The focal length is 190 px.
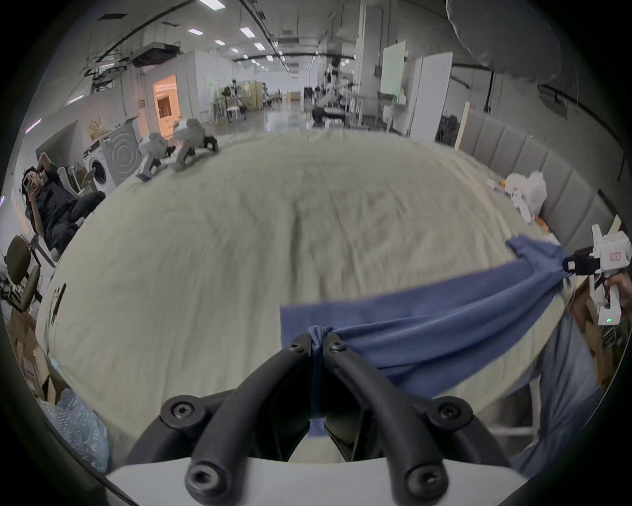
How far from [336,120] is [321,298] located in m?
3.597

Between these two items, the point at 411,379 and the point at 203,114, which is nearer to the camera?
the point at 411,379

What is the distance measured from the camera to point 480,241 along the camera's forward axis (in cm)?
28.5

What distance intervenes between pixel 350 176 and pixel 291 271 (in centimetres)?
30.5

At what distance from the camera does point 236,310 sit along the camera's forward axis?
0.187 m

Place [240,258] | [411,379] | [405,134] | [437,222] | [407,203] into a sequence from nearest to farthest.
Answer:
1. [411,379]
2. [240,258]
3. [437,222]
4. [407,203]
5. [405,134]

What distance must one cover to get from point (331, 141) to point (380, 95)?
11.318ft

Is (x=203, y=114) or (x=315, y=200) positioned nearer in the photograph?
(x=315, y=200)

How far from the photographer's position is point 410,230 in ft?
0.952

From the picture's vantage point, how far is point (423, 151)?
696mm

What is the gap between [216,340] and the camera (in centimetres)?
16.2

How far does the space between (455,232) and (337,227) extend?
237 millimetres

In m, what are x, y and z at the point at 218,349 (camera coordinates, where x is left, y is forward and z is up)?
(0.099, 0.155, -0.097)

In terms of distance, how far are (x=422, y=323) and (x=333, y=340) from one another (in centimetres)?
11.6

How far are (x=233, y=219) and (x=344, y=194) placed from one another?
214 mm

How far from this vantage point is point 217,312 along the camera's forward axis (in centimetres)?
18.3

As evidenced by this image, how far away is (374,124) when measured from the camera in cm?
364.4

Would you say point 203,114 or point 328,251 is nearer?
point 328,251

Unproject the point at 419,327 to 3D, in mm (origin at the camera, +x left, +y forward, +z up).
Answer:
(-98, 151, -71)

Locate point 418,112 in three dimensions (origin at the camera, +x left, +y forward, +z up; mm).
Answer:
(-1763, 2286, 2435)

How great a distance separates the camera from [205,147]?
579 millimetres

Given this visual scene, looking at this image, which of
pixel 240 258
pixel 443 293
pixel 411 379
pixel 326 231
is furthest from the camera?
pixel 326 231

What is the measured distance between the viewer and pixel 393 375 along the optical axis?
132mm
